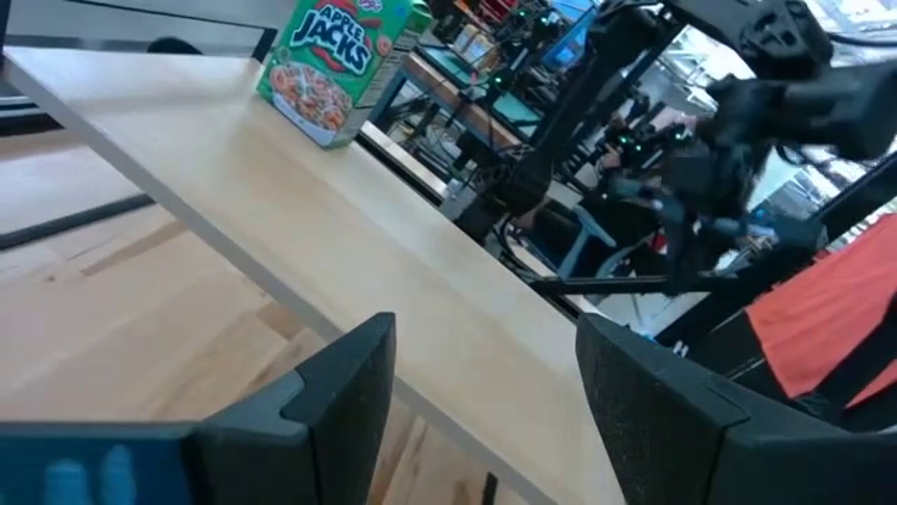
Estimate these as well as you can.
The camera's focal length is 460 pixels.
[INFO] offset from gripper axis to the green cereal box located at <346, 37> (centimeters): left 8.3, up 9.1
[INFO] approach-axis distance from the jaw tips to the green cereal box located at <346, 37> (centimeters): 24.8
